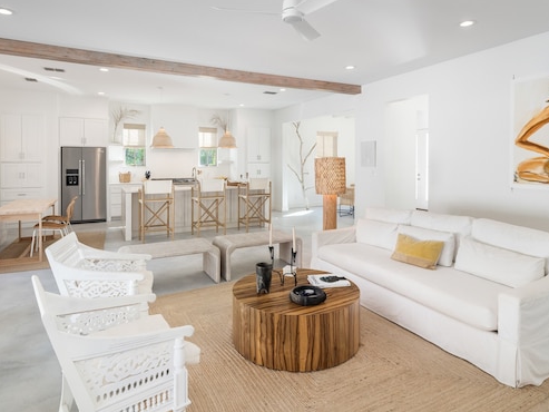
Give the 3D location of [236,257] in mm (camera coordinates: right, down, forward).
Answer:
(-556, 769, 5348)

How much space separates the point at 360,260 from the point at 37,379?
2.70 metres

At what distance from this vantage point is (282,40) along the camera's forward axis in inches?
166

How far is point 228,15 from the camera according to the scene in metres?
3.51

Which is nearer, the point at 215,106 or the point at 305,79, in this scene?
the point at 305,79

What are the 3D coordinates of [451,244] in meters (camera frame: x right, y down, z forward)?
(1.60, 0.35, 3.23)

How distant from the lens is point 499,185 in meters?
4.45

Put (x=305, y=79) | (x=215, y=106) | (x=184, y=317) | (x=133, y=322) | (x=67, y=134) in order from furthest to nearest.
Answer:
(x=215, y=106)
(x=67, y=134)
(x=305, y=79)
(x=184, y=317)
(x=133, y=322)

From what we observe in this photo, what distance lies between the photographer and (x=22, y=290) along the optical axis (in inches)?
158

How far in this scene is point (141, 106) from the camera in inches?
359

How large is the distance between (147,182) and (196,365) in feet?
14.7

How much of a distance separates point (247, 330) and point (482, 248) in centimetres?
201

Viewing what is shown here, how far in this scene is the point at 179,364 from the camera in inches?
61.8

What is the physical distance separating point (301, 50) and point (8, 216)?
443 cm

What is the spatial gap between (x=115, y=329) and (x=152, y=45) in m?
3.59

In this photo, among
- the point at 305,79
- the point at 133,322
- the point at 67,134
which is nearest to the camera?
the point at 133,322

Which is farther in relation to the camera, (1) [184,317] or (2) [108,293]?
(1) [184,317]

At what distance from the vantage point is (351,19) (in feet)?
11.8

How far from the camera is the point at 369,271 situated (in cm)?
333

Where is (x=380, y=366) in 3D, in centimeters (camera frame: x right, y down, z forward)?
(72, 109, 243)

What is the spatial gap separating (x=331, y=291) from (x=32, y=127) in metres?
7.65

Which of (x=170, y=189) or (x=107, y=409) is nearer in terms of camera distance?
(x=107, y=409)

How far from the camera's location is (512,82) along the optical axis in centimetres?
423
